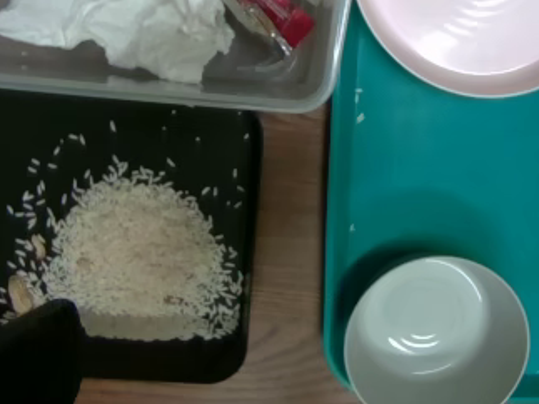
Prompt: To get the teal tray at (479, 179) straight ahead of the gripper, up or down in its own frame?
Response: Move down.

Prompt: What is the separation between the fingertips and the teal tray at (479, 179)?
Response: My estimate: 12.0in.

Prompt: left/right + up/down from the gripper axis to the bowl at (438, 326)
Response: Move the gripper 2.6in to the right and 8.8in down.

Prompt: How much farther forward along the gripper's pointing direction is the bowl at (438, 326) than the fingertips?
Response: Roughly 8.8in ahead of the tips.

